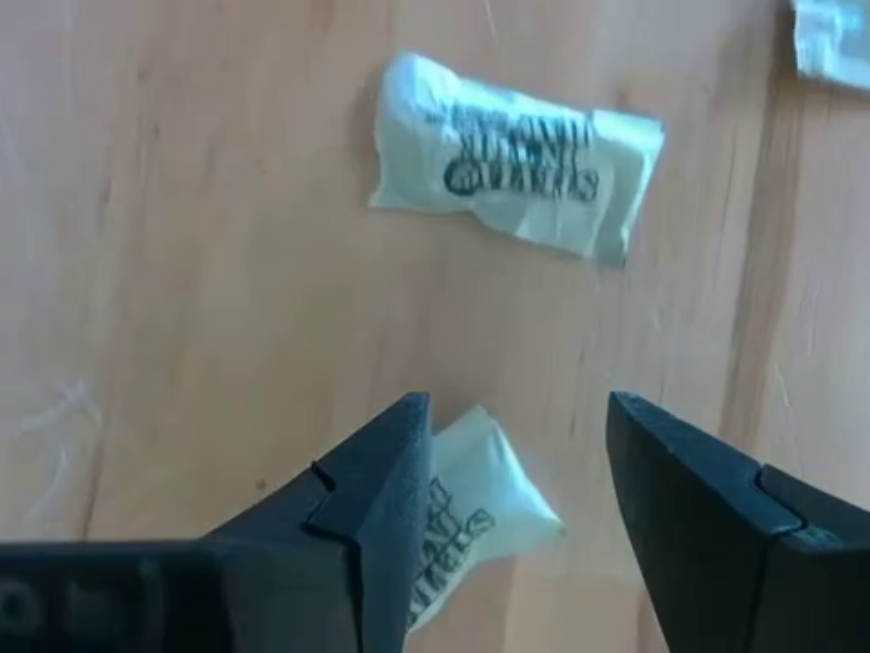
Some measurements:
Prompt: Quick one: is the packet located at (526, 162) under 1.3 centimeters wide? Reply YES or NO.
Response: NO.

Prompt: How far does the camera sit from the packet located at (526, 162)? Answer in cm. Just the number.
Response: 12.5

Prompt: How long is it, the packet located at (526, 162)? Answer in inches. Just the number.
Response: 2.3

